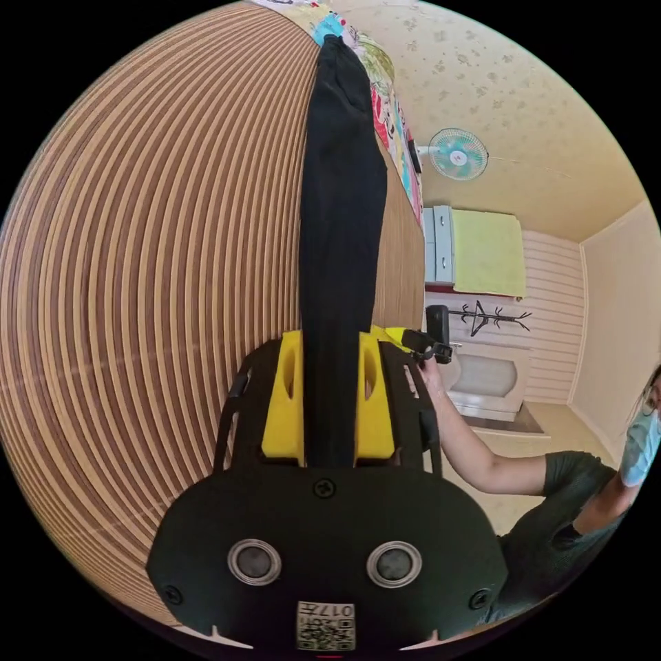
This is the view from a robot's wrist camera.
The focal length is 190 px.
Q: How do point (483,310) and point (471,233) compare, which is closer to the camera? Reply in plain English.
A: When point (483,310) and point (471,233) are compared by distance to the camera, the closer is point (471,233).
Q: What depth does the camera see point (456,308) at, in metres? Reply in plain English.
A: The distance from the camera to point (456,308) comes out to 2.1 meters.
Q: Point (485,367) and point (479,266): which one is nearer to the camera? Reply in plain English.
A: Of point (479,266) and point (485,367), the one nearer the lens is point (479,266).
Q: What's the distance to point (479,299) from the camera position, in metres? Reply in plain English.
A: Point (479,299) lies at roughly 1.9 meters from the camera.
